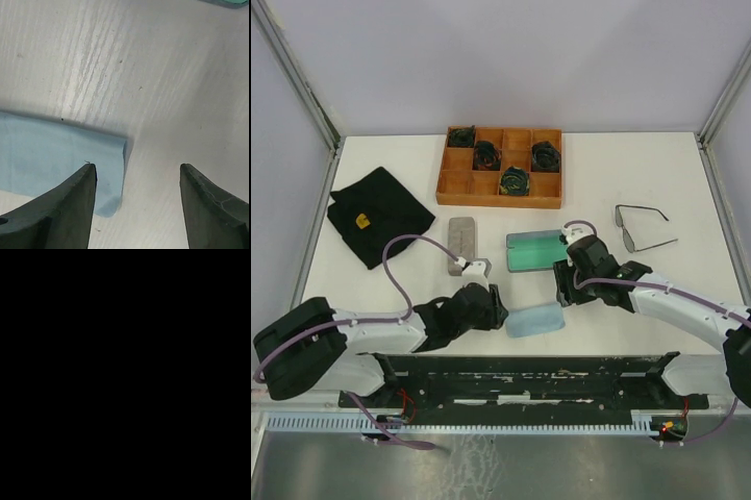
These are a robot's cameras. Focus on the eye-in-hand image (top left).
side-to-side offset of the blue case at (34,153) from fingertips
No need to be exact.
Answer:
8 cm to the left.
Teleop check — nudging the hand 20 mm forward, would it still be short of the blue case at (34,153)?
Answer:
Yes.
